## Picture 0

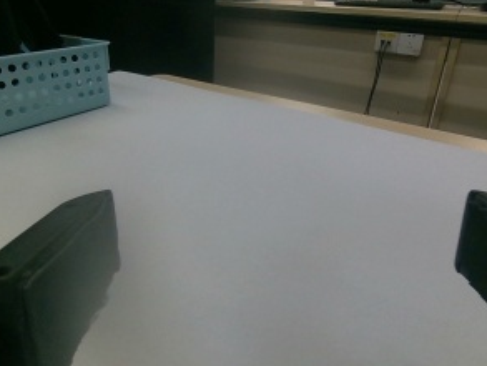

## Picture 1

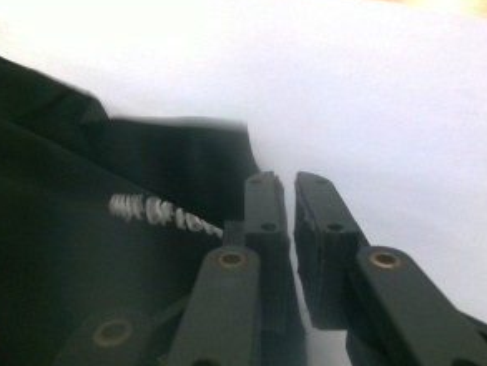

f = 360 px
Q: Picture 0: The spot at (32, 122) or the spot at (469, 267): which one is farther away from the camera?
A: The spot at (32, 122)
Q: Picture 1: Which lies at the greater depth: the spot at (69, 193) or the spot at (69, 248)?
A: The spot at (69, 193)
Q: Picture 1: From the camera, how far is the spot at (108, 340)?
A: 5.4 centimetres
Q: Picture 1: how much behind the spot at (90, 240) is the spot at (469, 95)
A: 7.0 centimetres
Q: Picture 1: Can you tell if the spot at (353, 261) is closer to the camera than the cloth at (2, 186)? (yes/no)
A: Yes
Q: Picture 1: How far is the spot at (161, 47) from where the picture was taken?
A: 25.0 centimetres
